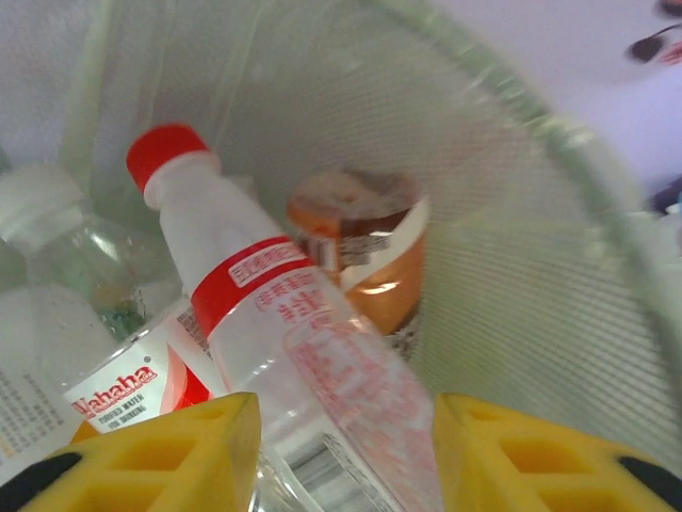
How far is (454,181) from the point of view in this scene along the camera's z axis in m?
0.187

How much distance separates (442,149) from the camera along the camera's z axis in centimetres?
18.4

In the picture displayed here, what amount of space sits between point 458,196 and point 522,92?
162 millimetres

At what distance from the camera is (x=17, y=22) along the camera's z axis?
0.114m

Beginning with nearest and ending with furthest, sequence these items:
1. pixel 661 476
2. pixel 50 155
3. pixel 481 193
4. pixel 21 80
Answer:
pixel 661 476 → pixel 21 80 → pixel 50 155 → pixel 481 193

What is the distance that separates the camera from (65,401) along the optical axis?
15.8 centimetres

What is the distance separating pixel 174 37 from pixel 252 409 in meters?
0.127

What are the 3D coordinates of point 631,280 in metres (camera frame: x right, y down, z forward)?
(0.101, 0.009, 0.145)

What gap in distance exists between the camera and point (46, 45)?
12.3 centimetres

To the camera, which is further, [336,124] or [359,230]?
[336,124]

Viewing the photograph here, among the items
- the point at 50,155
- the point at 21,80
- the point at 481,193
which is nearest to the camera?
the point at 21,80

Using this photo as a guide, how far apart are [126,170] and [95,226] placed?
0.036m

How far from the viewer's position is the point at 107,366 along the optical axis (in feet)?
0.477

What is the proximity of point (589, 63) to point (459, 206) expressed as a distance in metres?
0.177

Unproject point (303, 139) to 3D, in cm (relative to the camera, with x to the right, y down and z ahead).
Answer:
(-1.8, -5.5, 19.8)

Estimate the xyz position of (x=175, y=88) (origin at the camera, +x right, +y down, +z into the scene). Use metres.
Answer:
(-0.064, -0.065, 0.160)

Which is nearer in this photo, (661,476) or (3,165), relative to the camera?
(661,476)

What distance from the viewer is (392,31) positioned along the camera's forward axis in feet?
0.522

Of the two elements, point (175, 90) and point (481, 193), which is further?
point (481, 193)

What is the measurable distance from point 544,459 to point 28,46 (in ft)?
0.532

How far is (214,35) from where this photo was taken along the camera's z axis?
0.147 meters

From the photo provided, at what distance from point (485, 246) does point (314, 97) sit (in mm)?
99

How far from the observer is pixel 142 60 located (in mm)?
144
